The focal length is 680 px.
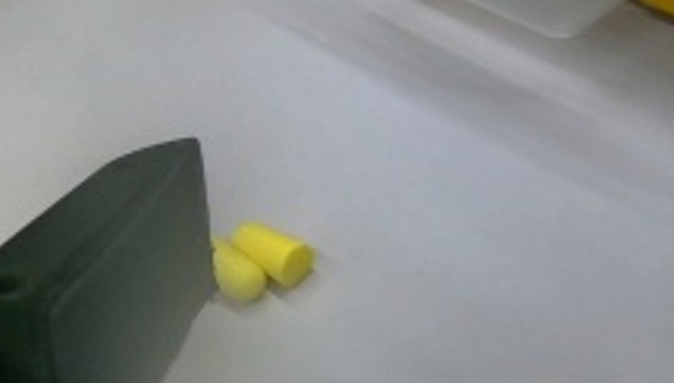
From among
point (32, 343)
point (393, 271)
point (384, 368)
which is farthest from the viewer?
point (393, 271)

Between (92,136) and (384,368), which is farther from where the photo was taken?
(92,136)

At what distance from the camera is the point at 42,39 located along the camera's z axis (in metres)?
0.32

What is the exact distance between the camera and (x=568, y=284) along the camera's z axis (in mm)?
187

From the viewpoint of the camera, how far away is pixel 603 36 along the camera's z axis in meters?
0.27

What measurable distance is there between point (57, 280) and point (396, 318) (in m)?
0.13

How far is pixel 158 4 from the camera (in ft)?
1.09

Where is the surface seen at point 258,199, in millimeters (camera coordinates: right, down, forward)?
(-24, 2, 229)

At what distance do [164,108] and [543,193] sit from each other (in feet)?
0.48

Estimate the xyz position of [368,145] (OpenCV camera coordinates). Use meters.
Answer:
(0.012, -0.016, 0.240)

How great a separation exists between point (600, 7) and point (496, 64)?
0.162 ft

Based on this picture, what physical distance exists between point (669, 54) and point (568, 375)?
0.15 m

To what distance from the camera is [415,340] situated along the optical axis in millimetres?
183

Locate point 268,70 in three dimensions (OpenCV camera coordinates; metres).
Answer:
(-0.027, -0.049, 0.282)

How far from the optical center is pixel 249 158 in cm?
24.4

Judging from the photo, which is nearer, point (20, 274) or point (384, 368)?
point (20, 274)

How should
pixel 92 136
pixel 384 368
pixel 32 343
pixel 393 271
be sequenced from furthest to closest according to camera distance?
pixel 92 136, pixel 393 271, pixel 384 368, pixel 32 343

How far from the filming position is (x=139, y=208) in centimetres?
8.0

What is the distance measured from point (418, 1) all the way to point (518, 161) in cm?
11.6

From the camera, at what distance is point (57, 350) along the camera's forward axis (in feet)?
0.22

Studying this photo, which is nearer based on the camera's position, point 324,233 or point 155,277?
point 155,277

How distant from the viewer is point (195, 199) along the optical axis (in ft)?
0.30

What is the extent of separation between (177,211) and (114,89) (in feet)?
0.70
